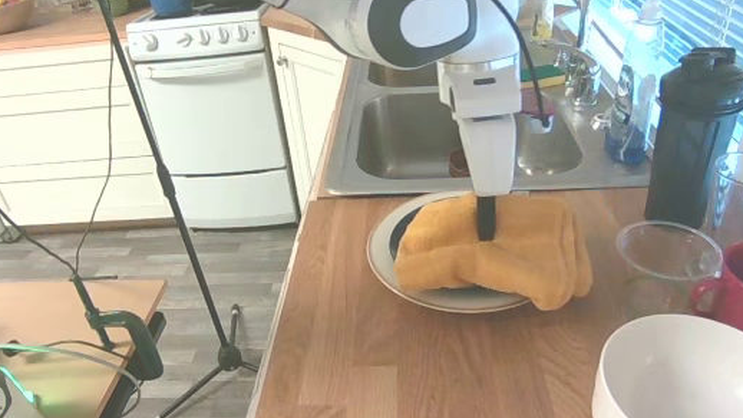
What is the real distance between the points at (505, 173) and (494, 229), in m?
0.141
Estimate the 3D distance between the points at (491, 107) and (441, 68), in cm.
9.0
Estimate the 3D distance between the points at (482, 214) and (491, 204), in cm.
1.7
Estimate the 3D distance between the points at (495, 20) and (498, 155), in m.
0.133
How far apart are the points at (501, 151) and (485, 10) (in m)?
0.137
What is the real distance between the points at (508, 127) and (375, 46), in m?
0.150
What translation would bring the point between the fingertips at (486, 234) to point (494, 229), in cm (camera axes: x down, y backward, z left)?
-0.8, 1.5, -0.5
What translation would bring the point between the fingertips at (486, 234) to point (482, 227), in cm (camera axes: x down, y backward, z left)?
-1.0, 1.4, 0.9
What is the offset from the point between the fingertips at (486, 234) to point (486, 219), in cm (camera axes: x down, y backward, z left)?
-2.0, 2.2, 0.5
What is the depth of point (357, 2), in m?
0.545
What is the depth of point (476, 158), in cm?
55.0
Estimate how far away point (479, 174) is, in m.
0.555
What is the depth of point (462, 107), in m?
0.544
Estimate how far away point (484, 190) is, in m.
0.561
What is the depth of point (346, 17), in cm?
57.2
